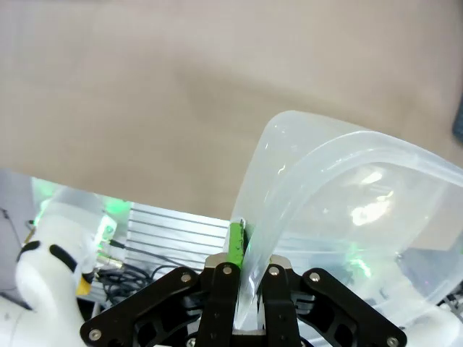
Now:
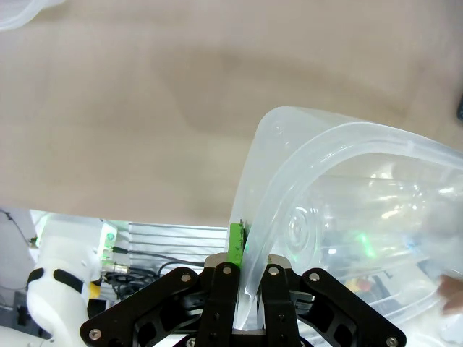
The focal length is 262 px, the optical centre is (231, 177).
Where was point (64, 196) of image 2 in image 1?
[77, 170]
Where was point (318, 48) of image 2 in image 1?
[321, 60]
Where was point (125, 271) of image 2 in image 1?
[119, 267]
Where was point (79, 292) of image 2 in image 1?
[72, 271]
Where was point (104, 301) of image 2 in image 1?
[93, 303]
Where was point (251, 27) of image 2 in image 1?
[265, 35]
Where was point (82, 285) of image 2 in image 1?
[75, 267]
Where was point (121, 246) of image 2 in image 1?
[118, 241]
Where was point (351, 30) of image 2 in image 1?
[350, 46]
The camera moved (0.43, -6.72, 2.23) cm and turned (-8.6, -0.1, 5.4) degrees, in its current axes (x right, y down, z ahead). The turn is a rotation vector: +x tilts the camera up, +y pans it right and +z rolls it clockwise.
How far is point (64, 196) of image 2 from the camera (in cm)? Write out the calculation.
Same point in image 1: (77, 170)
Lens distortion: too large to triangulate
Depth ≈ 31.3 cm
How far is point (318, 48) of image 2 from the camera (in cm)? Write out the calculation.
Same point in image 1: (321, 60)
Lens distortion: too large to triangulate
Depth ≈ 26.8 cm
